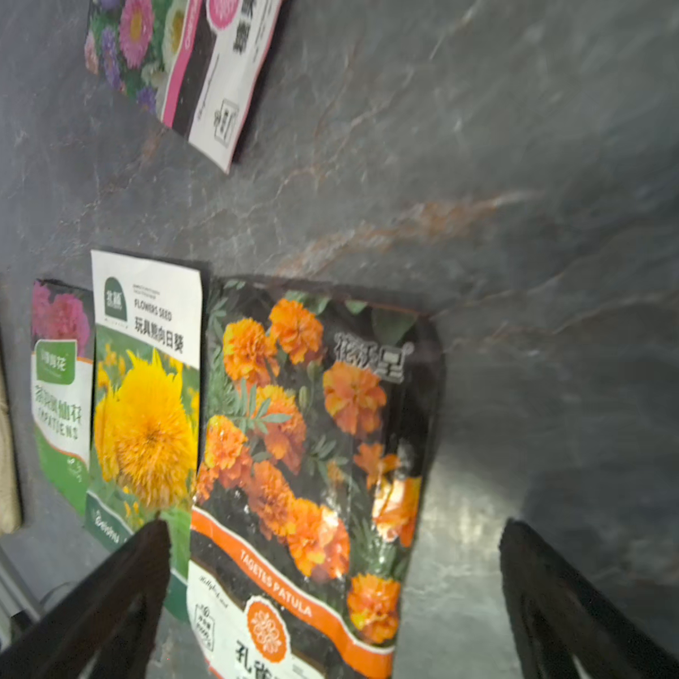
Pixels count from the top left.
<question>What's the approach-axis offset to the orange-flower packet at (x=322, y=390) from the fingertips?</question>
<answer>Roughly 4.7 cm ahead of the tips.</answer>
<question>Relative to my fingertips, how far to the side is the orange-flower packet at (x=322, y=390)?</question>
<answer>It comes to 0.3 cm left.</answer>
